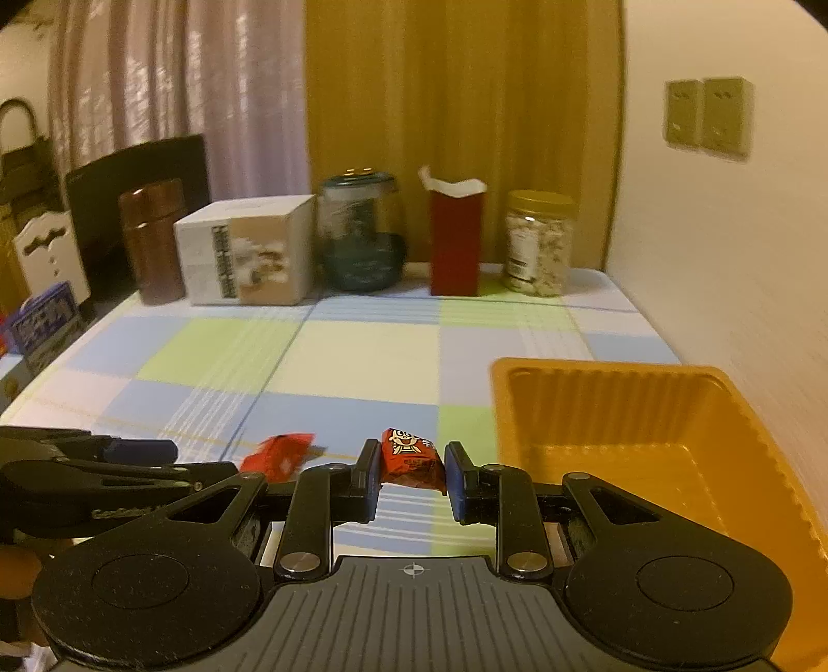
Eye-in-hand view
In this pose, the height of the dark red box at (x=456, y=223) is 5 inches.
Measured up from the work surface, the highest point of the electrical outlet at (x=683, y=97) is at 13 inches.
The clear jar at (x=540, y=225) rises 5 inches from the work surface.
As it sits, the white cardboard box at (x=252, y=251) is 5 inches tall.
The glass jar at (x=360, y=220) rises 6 inches from the work surface.
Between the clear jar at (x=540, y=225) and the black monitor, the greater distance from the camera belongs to the black monitor.
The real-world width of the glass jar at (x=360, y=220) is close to 5 inches.
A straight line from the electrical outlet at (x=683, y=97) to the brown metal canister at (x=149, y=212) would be 30 inches long.
